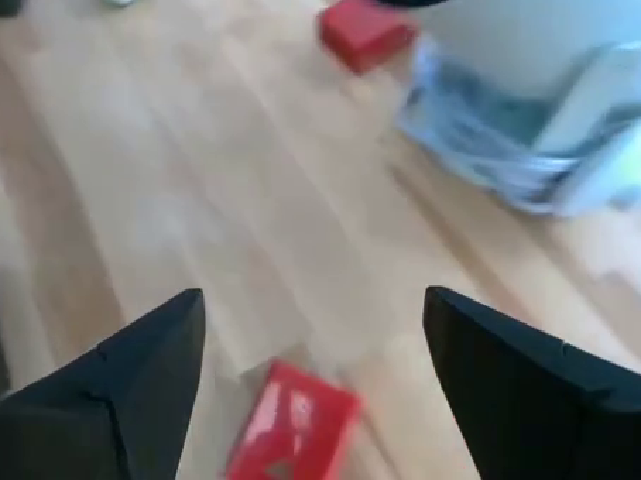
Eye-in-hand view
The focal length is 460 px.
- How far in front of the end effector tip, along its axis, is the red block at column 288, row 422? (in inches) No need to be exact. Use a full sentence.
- Projected onto the approach axis, the distance from the fingertips to the red block at column 288, row 422 comes to 2 inches.
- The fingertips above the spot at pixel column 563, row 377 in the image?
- Yes.
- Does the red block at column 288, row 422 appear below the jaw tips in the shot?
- Yes.
